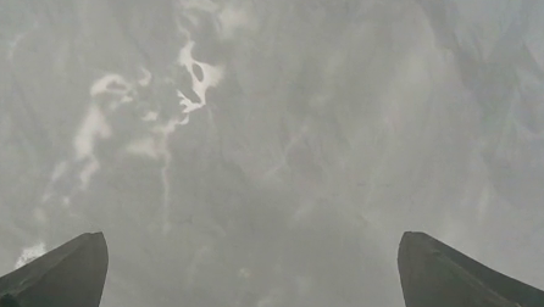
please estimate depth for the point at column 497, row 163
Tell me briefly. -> Roughly 281 millimetres.
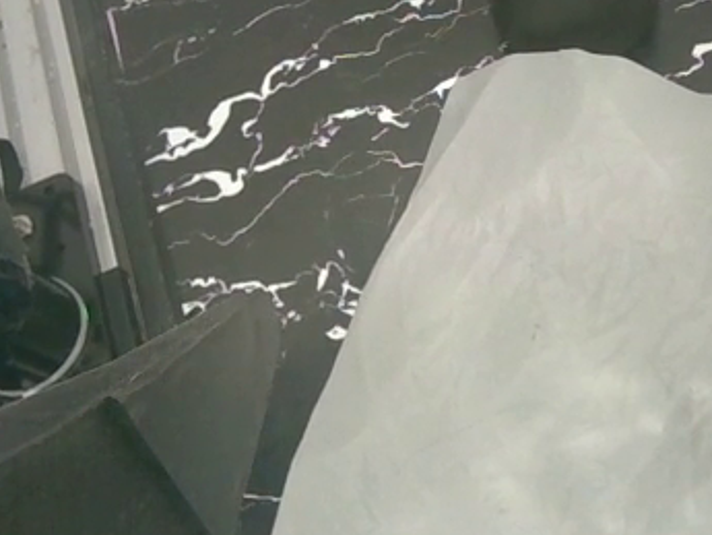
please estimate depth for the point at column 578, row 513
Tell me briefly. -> Roughly 414 millimetres.
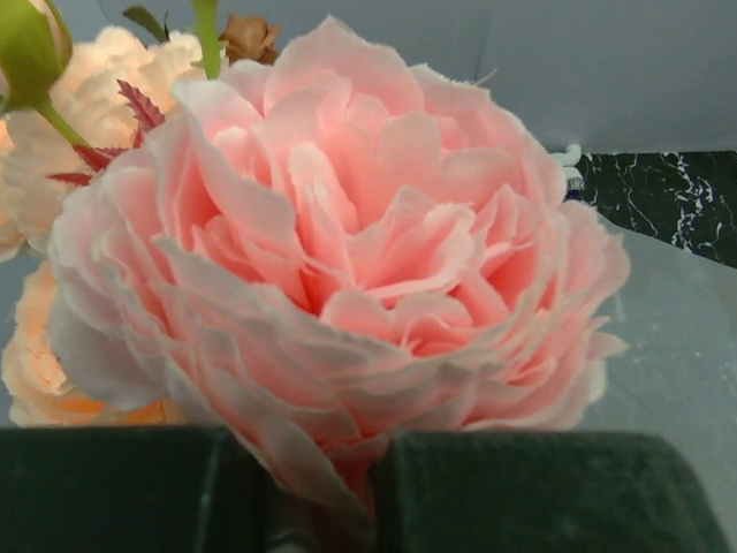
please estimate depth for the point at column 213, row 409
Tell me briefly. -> Roughly 71 millimetres.
